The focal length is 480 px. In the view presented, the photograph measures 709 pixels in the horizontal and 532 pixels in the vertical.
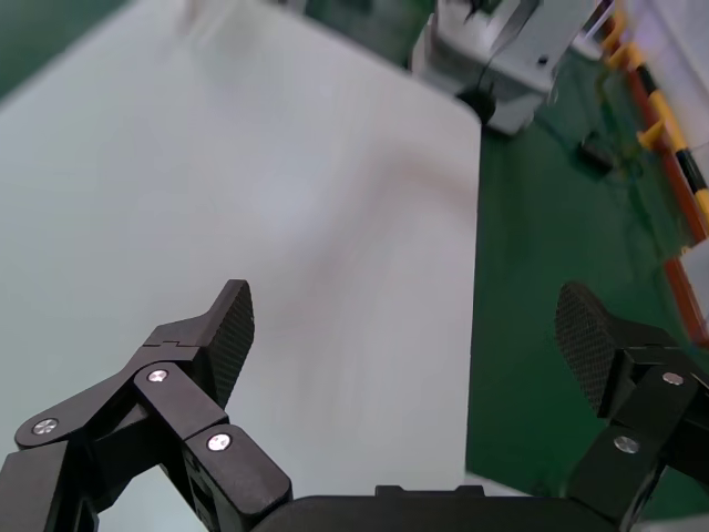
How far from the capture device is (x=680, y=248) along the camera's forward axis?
206.6cm

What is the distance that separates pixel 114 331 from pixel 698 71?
9.000 ft

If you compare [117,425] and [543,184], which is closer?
[117,425]

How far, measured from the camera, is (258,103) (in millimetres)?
636

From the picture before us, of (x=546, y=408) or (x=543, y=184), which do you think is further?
(x=543, y=184)

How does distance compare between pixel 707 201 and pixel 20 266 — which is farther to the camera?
pixel 707 201

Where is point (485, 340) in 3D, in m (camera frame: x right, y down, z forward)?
(0.381, 0.216, 1.377)

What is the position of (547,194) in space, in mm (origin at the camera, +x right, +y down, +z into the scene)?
(790, -292, 1932)

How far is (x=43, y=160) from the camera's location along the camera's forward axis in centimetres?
45.5

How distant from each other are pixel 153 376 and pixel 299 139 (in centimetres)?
56.4

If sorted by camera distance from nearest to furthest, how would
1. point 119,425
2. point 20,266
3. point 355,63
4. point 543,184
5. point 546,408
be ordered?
1. point 119,425
2. point 20,266
3. point 355,63
4. point 546,408
5. point 543,184

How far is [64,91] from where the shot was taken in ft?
1.66

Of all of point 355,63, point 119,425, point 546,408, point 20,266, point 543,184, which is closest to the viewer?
point 119,425

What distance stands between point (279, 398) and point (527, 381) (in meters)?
1.11

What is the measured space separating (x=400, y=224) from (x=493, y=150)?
143.1cm

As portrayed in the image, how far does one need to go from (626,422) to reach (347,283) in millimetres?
467

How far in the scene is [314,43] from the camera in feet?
2.53

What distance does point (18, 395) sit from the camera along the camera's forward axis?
13.83 inches

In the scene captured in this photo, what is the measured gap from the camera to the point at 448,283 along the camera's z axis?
0.63 metres

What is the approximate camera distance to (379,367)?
1.677 feet

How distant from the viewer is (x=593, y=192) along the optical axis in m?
2.12

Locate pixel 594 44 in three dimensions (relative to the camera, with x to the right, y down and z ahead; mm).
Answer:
(1353, -1248, 2652)
